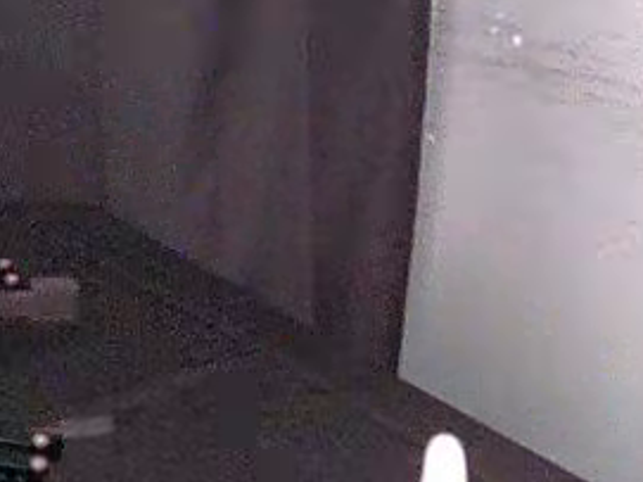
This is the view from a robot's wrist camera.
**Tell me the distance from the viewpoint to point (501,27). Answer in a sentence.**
Point (501,27) appears at a camera distance of 851 millimetres.

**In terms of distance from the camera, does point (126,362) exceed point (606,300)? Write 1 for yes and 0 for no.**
0

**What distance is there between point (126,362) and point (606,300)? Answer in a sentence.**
From point (126,362) to point (606,300) it is 441 millimetres.

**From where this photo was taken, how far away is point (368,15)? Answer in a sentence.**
The distance between the lens and point (368,15) is 873 millimetres.

